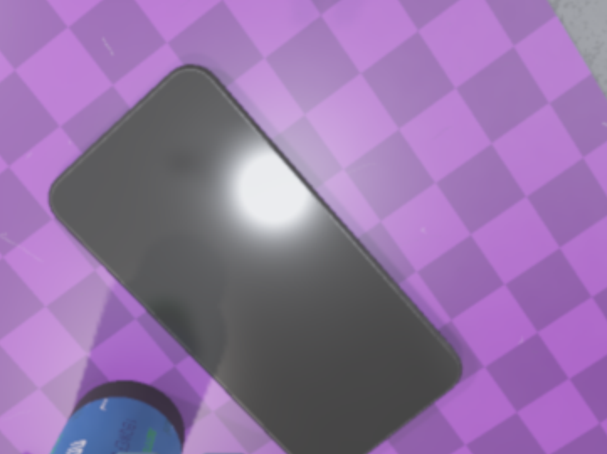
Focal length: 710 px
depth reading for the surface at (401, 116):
25.2 cm
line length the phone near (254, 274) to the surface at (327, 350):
3.9 cm
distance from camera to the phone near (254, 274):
25.3 cm
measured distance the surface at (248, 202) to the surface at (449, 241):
7.6 cm
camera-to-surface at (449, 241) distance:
26.3 cm
